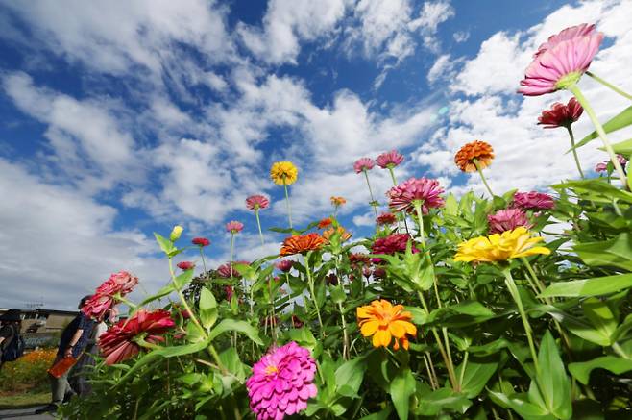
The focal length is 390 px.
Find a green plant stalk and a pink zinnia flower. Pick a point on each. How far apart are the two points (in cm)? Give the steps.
Green plant stalk: pixel (522, 316), depth ≈ 33.4 cm
Pink zinnia flower: pixel (561, 61), depth ≈ 34.4 cm
Offset in the image plane ≈ 22.9 cm
Depth offset = 34.4 - 33.4 = 1.0 cm
Total distance = √(offset in the image plane² + depth offset²) = √(22.9² + 1.0²) = 22.9 cm
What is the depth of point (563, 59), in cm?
34.2
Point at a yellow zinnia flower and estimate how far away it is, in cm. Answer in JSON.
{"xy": [500, 247], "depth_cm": 35.0}
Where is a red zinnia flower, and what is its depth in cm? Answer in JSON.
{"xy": [130, 331], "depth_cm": 43.9}
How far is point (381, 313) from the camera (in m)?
0.387
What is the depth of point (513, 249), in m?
0.352
